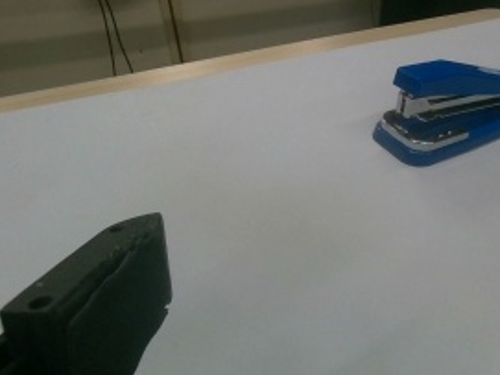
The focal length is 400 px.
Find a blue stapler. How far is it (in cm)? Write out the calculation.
Location: (462, 106)
Edges: (430, 62), (464, 150)
Apparent span = √((464 − 430)² + (150 − 62)²) = 94 px
True span ≈ 6.6 cm
Depth = focal length × true span / apparent span = 400 × 6.6 / 94 = 28.1 cm
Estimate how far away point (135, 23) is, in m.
1.288
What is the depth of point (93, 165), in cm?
28.0
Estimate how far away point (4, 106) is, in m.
0.391
